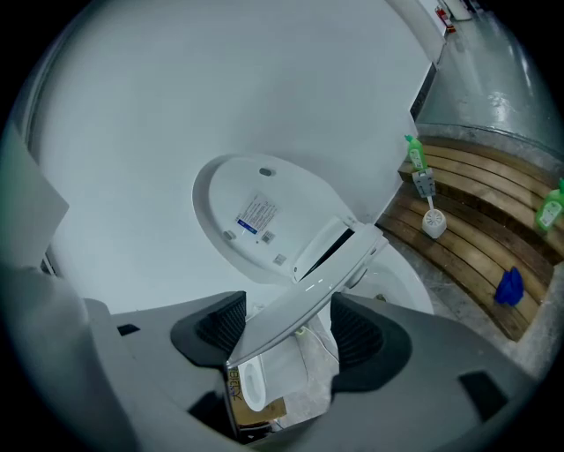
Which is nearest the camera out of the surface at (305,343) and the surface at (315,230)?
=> the surface at (315,230)
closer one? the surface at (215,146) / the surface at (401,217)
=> the surface at (215,146)
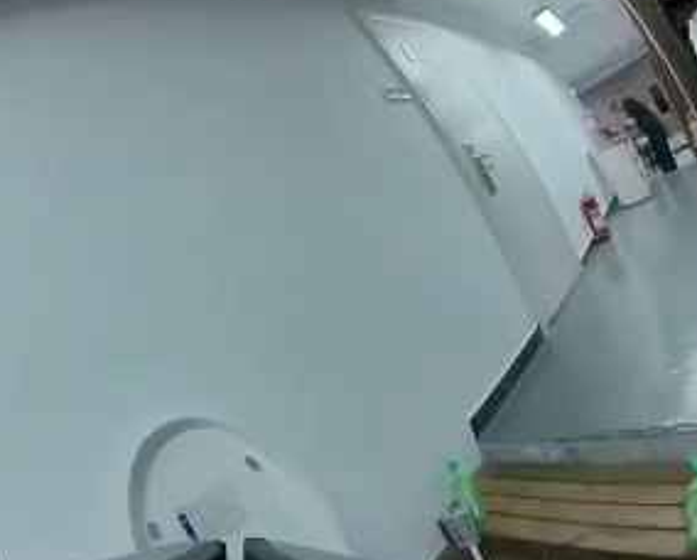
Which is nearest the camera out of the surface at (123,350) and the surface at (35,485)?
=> the surface at (35,485)
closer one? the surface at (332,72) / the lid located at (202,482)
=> the lid located at (202,482)
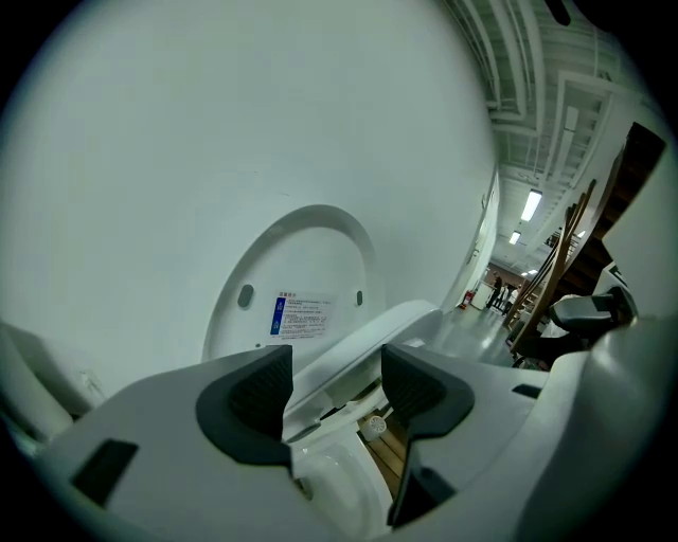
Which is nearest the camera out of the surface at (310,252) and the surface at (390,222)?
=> the surface at (310,252)
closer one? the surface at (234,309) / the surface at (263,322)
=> the surface at (234,309)
